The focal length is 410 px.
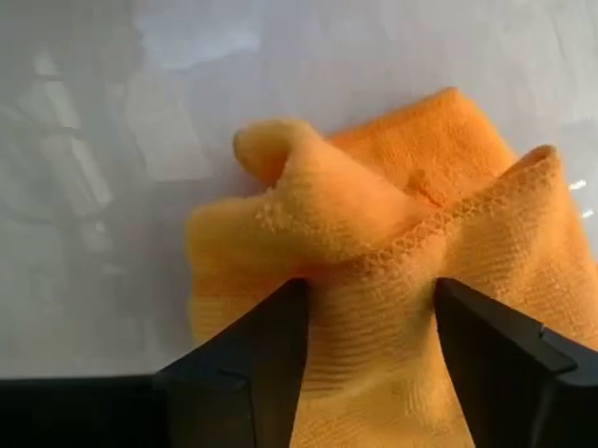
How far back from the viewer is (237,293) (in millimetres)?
110

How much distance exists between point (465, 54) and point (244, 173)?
0.315 feet

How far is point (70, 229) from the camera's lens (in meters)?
0.12

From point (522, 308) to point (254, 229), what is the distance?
7.8 centimetres

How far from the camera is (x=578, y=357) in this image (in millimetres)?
59

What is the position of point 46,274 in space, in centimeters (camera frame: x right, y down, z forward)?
(-7.2, 1.5, 12.3)

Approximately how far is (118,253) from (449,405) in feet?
0.36

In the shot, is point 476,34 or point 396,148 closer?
point 396,148

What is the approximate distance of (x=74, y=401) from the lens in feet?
0.12

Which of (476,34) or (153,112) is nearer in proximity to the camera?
(153,112)

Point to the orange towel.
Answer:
(431, 212)

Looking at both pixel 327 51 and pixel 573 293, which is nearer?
pixel 573 293

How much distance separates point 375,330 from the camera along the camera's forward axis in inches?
3.87

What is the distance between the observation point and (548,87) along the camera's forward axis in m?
0.16

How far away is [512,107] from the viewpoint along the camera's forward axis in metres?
0.15

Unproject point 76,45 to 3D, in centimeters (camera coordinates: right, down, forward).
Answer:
(-6.4, -5.2, 12.3)

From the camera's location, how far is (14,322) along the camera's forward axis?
122 millimetres

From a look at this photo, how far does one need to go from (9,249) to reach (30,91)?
0.147 ft
